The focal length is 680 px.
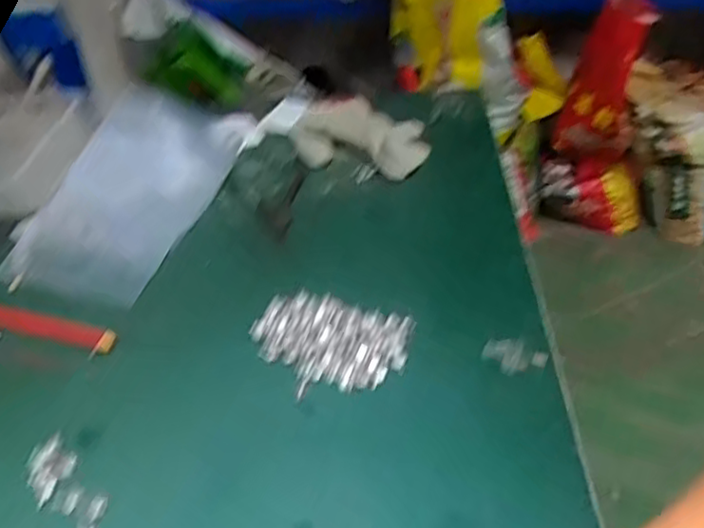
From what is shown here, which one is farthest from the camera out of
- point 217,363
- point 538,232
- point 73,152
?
point 538,232

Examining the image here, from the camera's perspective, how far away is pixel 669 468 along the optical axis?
51.41 inches

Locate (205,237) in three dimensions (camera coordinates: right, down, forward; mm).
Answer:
(-146, -26, 682)

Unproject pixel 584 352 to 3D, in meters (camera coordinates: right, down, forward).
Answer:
(0.631, 0.241, 1.831)

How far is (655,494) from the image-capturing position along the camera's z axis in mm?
1286

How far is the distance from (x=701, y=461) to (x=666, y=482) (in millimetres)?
95

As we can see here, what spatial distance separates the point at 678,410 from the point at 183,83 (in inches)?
53.59

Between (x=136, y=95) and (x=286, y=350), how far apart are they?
0.418 m

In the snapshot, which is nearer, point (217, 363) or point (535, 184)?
point (217, 363)

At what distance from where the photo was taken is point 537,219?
1.850m

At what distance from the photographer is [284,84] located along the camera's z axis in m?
1.766

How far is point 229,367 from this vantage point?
1.717 ft

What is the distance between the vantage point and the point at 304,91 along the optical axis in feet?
6.196

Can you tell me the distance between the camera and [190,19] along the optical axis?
5.495 feet

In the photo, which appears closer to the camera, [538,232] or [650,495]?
[650,495]

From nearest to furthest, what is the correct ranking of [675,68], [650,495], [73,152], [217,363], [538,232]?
1. [217,363]
2. [73,152]
3. [650,495]
4. [538,232]
5. [675,68]

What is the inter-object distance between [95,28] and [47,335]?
15.30 inches

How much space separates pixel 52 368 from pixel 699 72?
206.7 cm

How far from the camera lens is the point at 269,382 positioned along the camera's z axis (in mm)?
508

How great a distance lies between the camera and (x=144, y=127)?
736mm

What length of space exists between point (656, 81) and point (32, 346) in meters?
2.160

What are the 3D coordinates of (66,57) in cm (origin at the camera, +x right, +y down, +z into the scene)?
(-32.2, -23.3, 77.6)

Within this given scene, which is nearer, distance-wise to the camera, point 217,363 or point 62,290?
point 217,363
